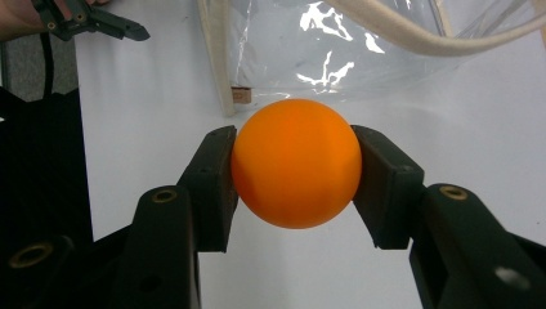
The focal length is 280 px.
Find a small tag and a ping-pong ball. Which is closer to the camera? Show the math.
Small tag: at (241, 93), depth ≈ 24.9 cm
Ping-pong ball: at (296, 157), depth ≈ 8.5 cm
Compare the depths: 8.5 < 24.9
Answer: ping-pong ball
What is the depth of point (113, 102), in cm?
30.8
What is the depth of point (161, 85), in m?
0.306
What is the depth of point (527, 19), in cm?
28.5
